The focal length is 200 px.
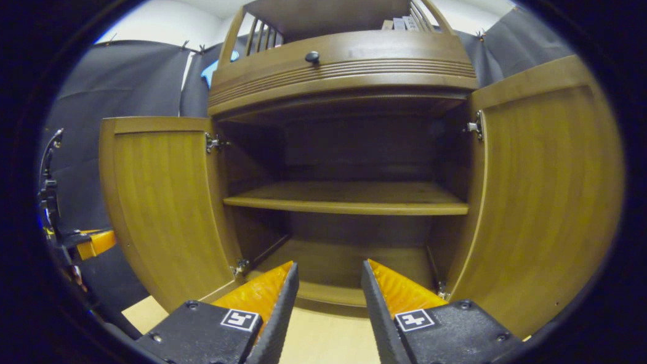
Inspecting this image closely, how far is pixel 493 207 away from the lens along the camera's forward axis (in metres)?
0.206

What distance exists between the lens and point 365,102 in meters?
0.348

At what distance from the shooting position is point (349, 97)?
0.307 m

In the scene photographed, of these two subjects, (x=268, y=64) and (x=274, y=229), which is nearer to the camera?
(x=268, y=64)

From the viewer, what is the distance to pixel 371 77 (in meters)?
0.271

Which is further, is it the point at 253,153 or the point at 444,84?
the point at 253,153

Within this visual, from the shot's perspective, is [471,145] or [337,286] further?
[337,286]

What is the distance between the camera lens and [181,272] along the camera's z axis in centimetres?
30.2

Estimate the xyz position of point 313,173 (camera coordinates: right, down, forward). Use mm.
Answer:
(-38, -35, 712)

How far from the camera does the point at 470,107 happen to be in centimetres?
24.6

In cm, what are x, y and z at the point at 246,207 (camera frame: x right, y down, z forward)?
(-22.2, 8.3, 53.6)

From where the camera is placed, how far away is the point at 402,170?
60.9 centimetres

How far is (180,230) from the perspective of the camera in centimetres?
32.1

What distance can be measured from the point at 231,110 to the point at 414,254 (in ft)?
2.353

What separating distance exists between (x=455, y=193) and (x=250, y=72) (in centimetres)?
53.3

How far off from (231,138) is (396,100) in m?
0.398

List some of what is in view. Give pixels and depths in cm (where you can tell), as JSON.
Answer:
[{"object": "floor", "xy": [328, 342]}, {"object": "round knob", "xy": [311, 56], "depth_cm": 28.1}, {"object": "brown wooden shoe cabinet", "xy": [340, 65], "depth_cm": 28.3}]

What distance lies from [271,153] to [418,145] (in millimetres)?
490
